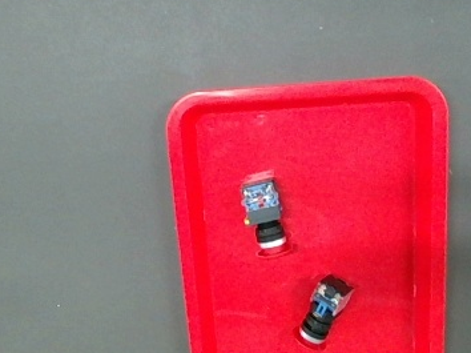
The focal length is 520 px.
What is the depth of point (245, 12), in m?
0.495
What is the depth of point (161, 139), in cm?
53.3
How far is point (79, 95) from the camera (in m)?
0.531
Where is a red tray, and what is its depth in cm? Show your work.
Pixel: (353, 149)
Edges: (180, 245), (445, 234)
Size in pixels = √((445 - 180)² + (245 - 234)²) = 265 px
Actual size ≈ 26.3 cm
Distance from the camera = focal length × actual size / size in pixels = 520 × 26.3 / 265 = 51.6 cm
